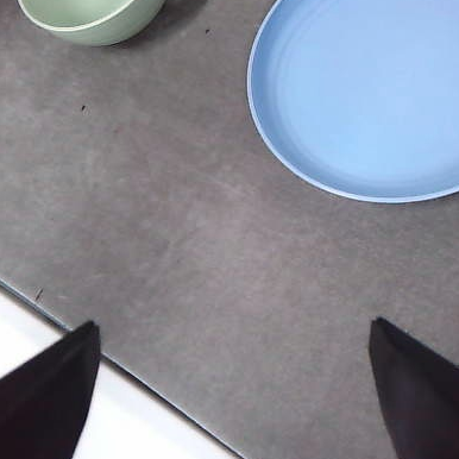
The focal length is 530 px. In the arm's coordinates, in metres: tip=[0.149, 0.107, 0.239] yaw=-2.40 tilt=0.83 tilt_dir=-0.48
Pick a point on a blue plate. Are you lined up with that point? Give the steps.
Blue plate: pixel (410, 61)
Spot straight below the gripper: (366, 397)
Gap right in the image ≈ 0.050 m
Gap up in the image ≈ 0.216 m
Image right, in the arm's axes = (cos(yaw), sin(yaw)) = (cos(-2.40), sin(-2.40)) = (-0.737, -0.675)
Image up, in the arm's axes = (-sin(yaw), cos(yaw)) = (0.675, -0.737)
Move = gap right × image right + gap up × image up = 0.050 × (-0.737, -0.675) + 0.216 × (0.675, -0.737) = (0.109, -0.193) m
Target = tip + move = (0.149, 0.107) + (0.109, -0.193) = (0.258, -0.086) m
Length of the move = √(0.109² + (-0.193)²) = 0.222 m
Lined up (within 0.02 m)? 0.222 ≥ 0.02, so no
